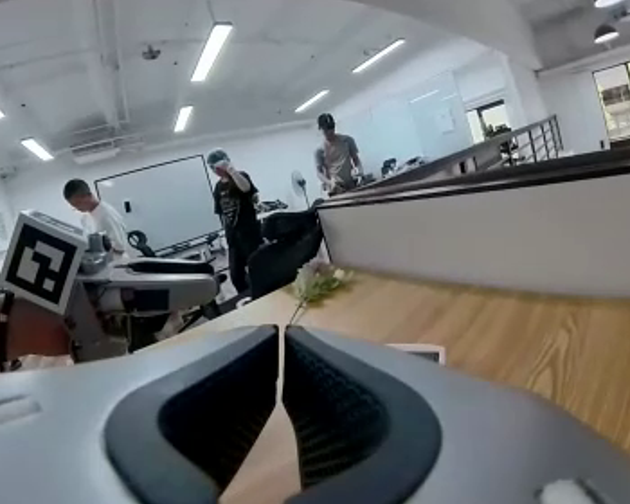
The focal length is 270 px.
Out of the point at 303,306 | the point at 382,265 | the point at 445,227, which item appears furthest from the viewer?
the point at 382,265

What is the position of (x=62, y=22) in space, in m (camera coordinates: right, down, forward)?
(-2.666, -2.300, 1.477)

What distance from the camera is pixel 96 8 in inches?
59.14

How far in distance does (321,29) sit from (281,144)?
8.641 feet

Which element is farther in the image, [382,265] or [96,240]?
[382,265]

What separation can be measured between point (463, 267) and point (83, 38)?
4.152m

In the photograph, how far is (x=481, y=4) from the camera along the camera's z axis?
2.294 meters

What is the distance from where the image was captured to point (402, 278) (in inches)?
33.29

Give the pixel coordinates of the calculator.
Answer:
[420,355]

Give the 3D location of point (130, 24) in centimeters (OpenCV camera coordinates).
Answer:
(-221.4, -266.7, 209.2)

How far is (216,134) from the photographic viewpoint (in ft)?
16.502

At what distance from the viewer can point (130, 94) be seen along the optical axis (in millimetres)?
3618

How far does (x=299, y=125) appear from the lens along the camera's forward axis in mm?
5895

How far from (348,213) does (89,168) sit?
231.72 inches

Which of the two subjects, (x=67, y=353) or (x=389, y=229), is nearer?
(x=67, y=353)

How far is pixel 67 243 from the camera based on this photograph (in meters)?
0.166

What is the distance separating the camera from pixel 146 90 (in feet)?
12.237

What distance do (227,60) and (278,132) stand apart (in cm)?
213.0
